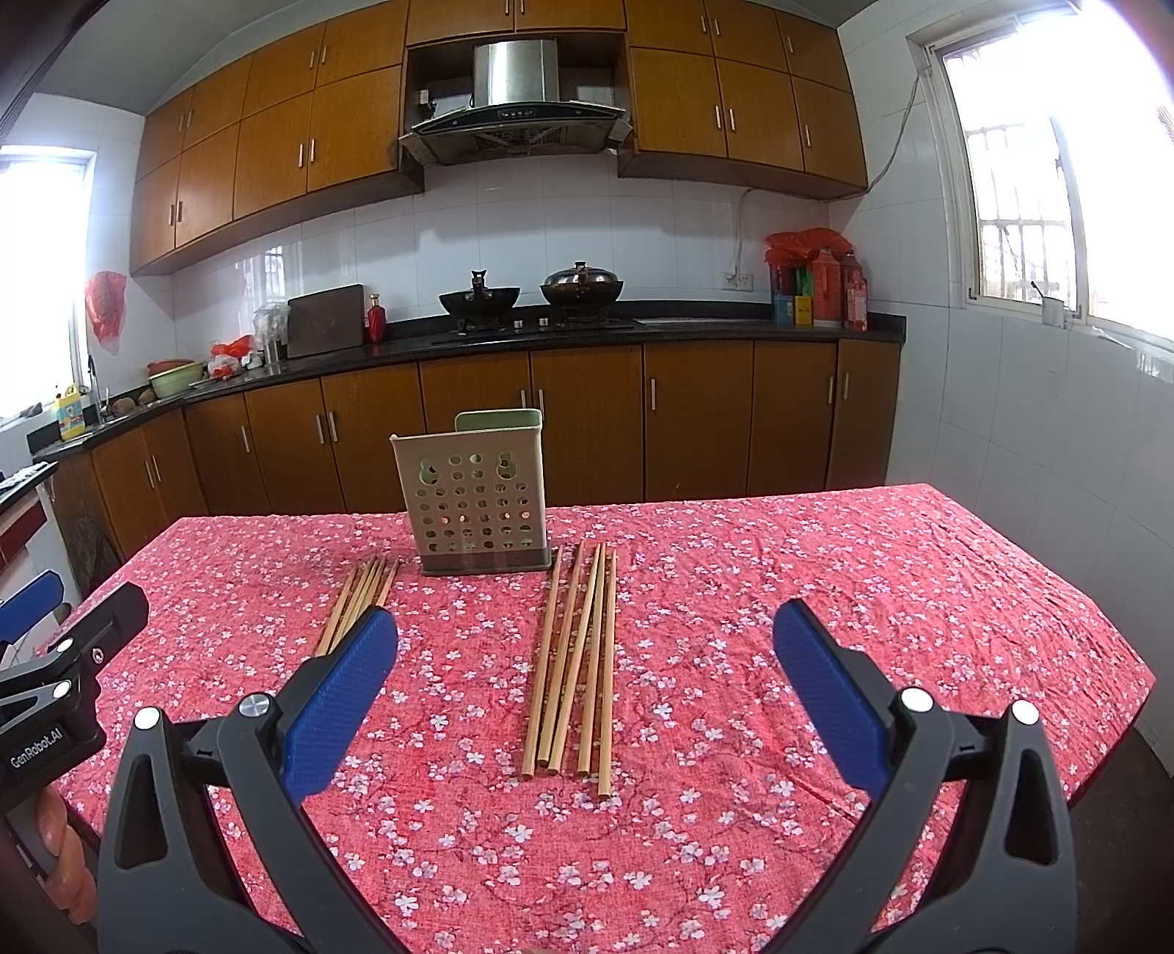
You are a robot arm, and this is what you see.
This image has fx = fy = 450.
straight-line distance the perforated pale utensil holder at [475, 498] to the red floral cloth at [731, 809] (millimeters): 316
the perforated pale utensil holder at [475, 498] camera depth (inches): 15
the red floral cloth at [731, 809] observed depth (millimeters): 187
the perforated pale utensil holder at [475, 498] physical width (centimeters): 13
